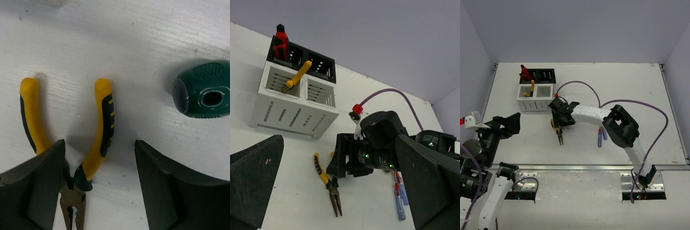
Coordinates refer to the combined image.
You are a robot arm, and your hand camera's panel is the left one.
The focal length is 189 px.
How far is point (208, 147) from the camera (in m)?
0.144
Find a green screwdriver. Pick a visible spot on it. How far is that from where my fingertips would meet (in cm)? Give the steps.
Where the fingertips would meet: pixel (99, 146), depth ≈ 14.9 cm
Green screwdriver: pixel (213, 88), depth ≈ 9.8 cm
Forward = object depth - fingertip depth = 9.8 - 14.9 = -5.1 cm
Right of the fingertips ≈ 6.0 cm
Down from the fingertips ≈ -3.8 cm
Distance = √(forward² + right² + down²) = √((-5.1)² + 6.0² + (-3.8)²) = 8.7 cm
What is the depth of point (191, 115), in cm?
11.0
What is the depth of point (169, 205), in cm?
7.3
